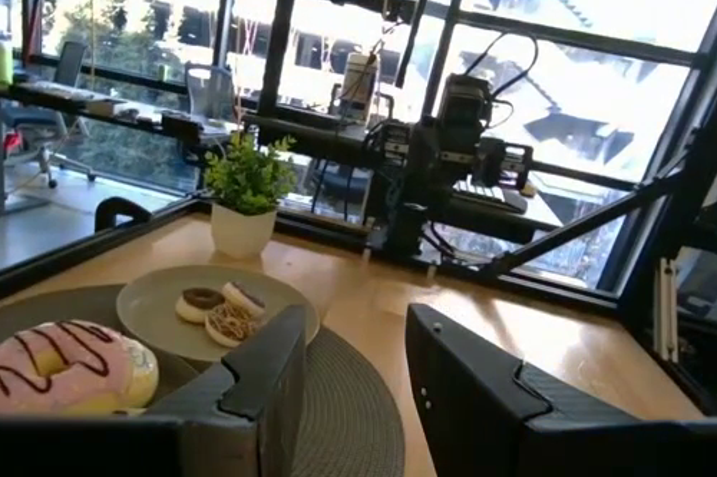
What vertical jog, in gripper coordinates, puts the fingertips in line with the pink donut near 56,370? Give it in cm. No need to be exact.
down by 9
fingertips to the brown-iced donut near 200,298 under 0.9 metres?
Yep.
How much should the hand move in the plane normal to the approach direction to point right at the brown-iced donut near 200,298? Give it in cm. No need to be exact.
left by 13, down by 15
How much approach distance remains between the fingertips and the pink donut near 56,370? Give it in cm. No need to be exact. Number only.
12
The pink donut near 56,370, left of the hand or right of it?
left
